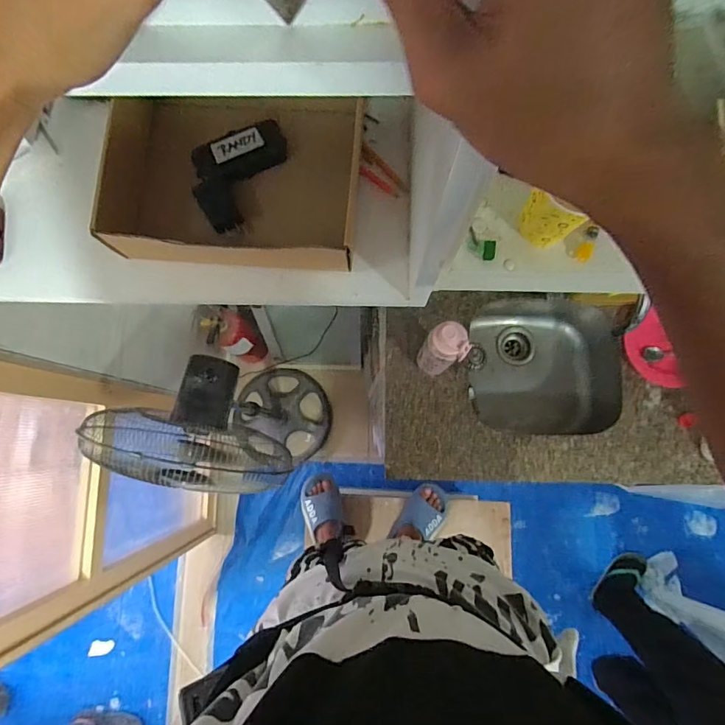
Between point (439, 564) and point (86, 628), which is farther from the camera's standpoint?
point (86, 628)

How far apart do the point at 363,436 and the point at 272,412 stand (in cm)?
41.0

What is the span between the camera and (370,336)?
1.727m

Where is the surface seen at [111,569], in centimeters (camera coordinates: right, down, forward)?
(-64.7, 53.3, 118.7)

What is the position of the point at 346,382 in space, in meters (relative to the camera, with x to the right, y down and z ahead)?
(-0.069, 0.085, 2.005)

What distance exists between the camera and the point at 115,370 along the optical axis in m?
1.172

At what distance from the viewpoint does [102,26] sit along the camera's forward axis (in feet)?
0.482

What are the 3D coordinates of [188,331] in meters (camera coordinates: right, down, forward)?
(-0.607, -0.109, 1.611)

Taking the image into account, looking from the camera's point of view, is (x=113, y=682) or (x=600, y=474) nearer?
(x=600, y=474)

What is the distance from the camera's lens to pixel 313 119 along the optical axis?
0.564 meters

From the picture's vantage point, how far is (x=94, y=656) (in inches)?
77.06

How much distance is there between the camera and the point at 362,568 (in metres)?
0.489

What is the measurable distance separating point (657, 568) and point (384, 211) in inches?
80.38

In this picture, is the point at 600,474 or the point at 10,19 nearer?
the point at 10,19

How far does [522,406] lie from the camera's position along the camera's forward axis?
56.08 inches

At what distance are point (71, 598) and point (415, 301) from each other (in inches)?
41.21

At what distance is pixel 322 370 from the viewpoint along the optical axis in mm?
2007

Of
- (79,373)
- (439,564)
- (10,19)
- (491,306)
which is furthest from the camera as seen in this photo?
(491,306)

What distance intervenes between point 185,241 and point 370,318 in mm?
1176

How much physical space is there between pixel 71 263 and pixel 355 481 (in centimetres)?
163.2

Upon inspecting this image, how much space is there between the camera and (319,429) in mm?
2040

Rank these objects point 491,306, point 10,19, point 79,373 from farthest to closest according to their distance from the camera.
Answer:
1. point 491,306
2. point 79,373
3. point 10,19

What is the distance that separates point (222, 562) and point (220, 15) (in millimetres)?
2074
